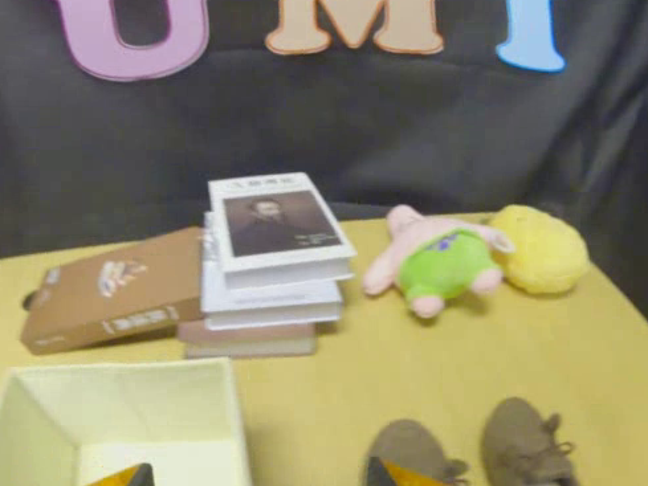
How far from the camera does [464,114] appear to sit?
0.860 m

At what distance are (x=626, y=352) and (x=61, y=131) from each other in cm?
108.3

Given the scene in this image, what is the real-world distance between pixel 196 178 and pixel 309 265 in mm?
440

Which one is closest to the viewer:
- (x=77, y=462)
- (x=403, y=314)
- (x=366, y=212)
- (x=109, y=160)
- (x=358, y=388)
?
(x=77, y=462)

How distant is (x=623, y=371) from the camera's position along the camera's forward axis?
499mm

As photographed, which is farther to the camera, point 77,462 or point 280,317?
point 280,317

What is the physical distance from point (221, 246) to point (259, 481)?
0.326 metres

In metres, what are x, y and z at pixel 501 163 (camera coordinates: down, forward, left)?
(-0.219, 0.930, -0.409)

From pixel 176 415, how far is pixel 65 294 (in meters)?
0.338

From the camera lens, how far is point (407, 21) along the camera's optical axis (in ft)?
2.413

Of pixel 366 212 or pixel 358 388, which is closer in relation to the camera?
pixel 358 388

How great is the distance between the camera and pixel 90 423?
12.82 inches

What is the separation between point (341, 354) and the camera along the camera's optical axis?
532 mm

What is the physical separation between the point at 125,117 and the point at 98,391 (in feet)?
2.111

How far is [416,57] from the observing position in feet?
2.564

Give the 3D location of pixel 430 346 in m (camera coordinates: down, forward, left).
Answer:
(0.152, 0.549, -0.144)

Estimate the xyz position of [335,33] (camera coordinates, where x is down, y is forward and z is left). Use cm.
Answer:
(-45.6, 73.4, -3.7)

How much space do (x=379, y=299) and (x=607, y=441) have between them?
40.1 centimetres

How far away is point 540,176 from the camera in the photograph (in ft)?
3.170

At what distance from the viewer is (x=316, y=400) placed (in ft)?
1.519

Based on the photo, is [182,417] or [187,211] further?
[187,211]

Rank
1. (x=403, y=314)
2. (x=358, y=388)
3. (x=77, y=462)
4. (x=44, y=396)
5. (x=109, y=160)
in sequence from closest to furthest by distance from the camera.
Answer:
(x=44, y=396) → (x=77, y=462) → (x=358, y=388) → (x=403, y=314) → (x=109, y=160)

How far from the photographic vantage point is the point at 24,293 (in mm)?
627
